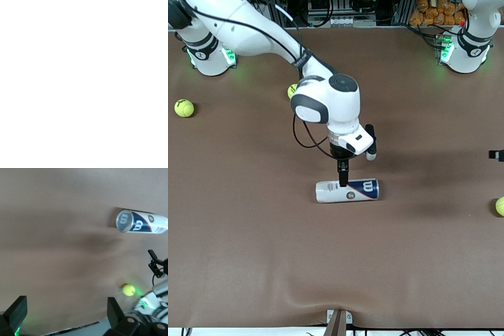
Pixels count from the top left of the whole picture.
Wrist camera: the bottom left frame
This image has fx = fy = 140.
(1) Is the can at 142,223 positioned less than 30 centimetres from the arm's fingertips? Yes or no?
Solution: No.
